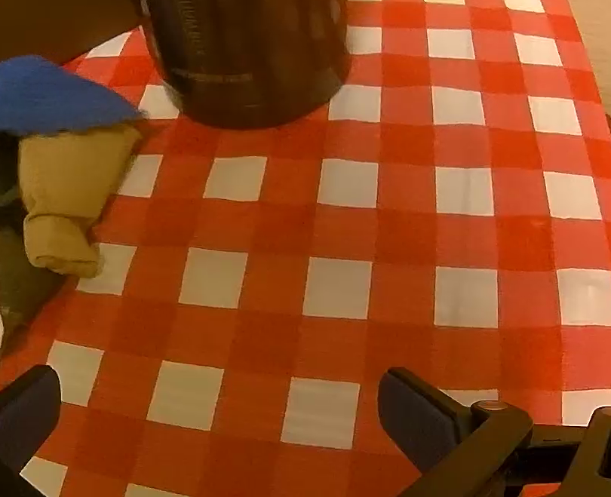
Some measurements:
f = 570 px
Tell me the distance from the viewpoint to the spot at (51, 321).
24.4 cm
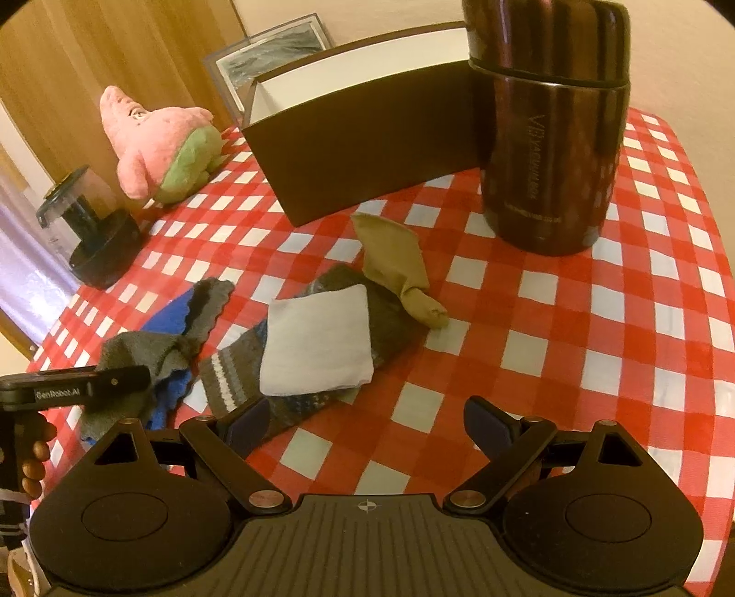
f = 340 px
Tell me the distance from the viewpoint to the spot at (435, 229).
28.3 cm
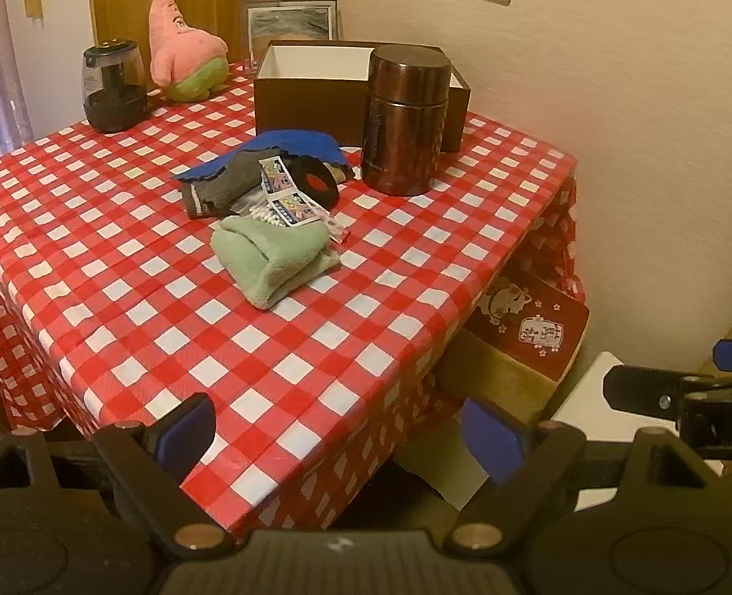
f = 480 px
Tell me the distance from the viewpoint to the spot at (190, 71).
79.1 cm
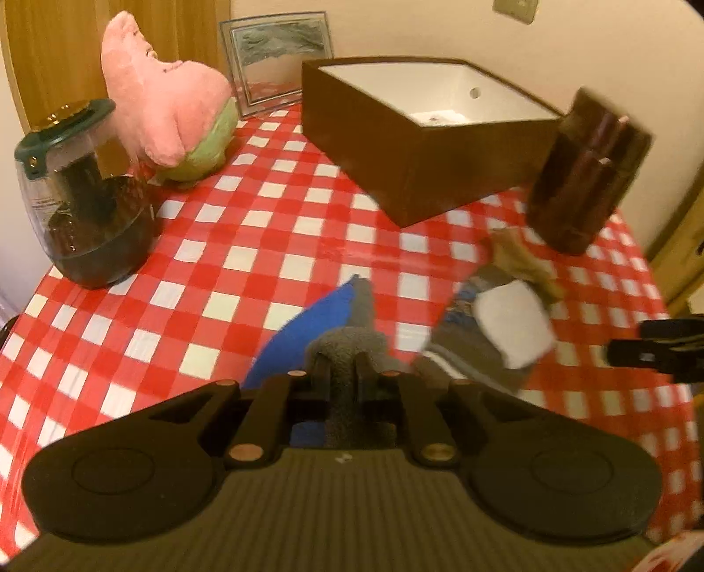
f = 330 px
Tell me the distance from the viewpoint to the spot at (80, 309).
24.6 cm
